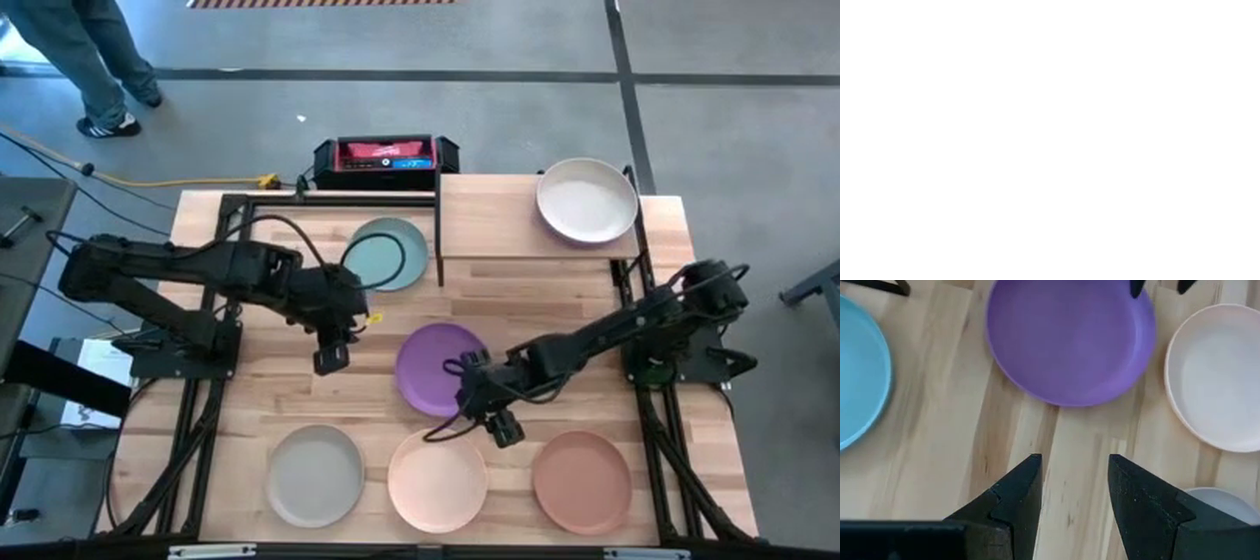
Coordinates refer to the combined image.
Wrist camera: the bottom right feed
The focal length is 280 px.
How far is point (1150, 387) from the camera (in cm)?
34.7
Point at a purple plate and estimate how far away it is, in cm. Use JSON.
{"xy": [1069, 330], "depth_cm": 33.8}
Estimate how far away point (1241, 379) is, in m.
0.362
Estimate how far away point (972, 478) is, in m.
0.309
